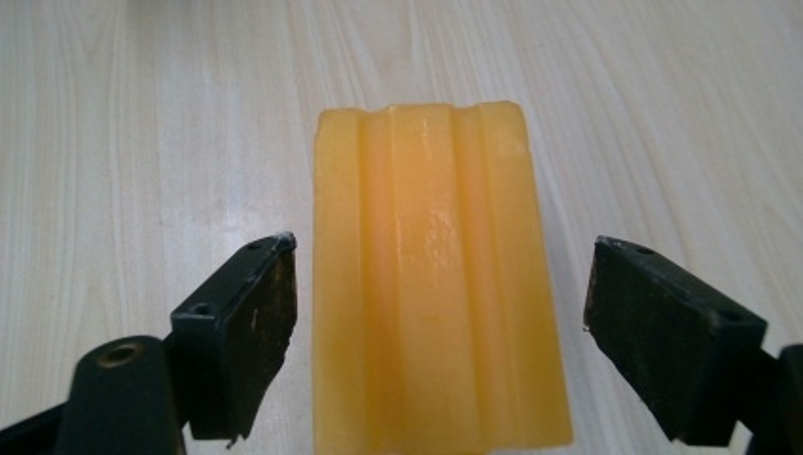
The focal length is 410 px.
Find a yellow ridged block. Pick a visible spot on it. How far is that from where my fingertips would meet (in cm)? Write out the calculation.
Where the fingertips would meet: at (433, 251), depth ≈ 11.2 cm
Yellow ridged block: at (438, 368), depth ≈ 11.4 cm
Forward = object depth - fingertip depth = 11.4 - 11.2 = 0.2 cm
Right of the fingertips ≈ 0.2 cm
Down from the fingertips ≈ 3.3 cm
Total distance = √(forward² + right² + down²) = √(0.2² + 0.2² + 3.3²) = 3.3 cm
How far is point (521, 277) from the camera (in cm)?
12.1
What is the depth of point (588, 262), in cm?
21.0
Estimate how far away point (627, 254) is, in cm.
8.5
